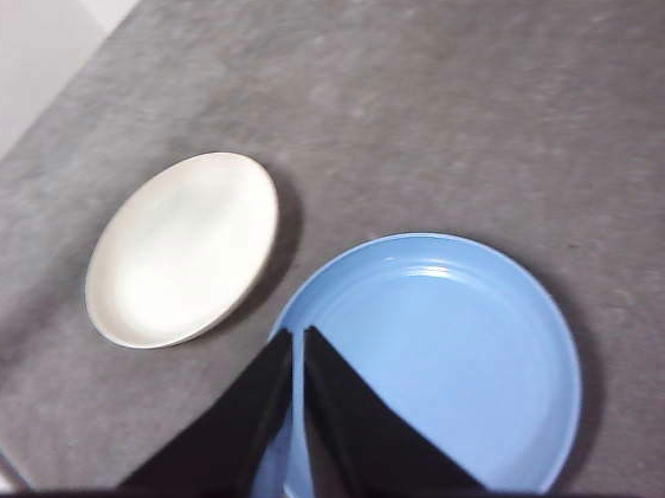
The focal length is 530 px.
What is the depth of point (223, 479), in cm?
6.8
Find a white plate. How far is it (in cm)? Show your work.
Location: (182, 249)
Edge pixels: (112, 341), (254, 161)
Size in the image = √((254 - 112)² + (341 - 161)²) = 229 px
Actual size ≈ 19.9 cm
Depth = focal length × actual size / size in the image = 530 × 19.9 / 229 = 46.1 cm
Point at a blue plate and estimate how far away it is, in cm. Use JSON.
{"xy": [440, 348], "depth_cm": 35.2}
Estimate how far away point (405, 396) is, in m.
0.34
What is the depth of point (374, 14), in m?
0.58
